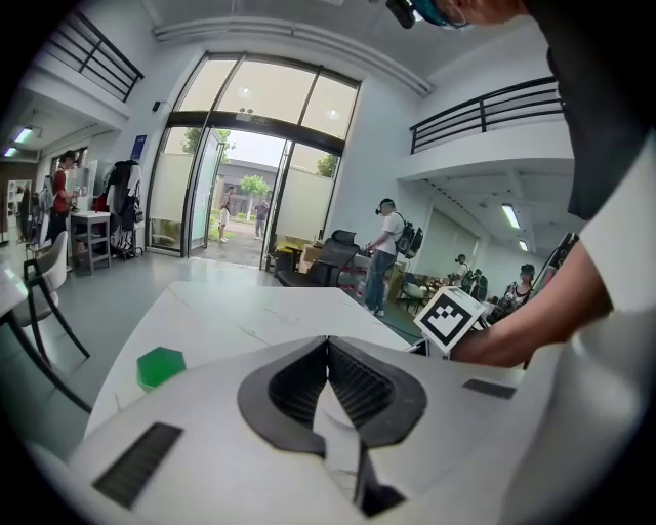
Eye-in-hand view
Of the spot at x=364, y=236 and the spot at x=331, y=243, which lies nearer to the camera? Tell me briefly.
The nearer one is the spot at x=331, y=243.

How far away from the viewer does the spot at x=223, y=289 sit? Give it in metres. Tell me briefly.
0.48 m or so.

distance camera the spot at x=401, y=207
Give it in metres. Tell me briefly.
2.90 m or so.

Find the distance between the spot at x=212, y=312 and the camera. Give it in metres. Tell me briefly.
Estimated at 0.36 m.

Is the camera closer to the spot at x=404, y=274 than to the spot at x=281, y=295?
nope

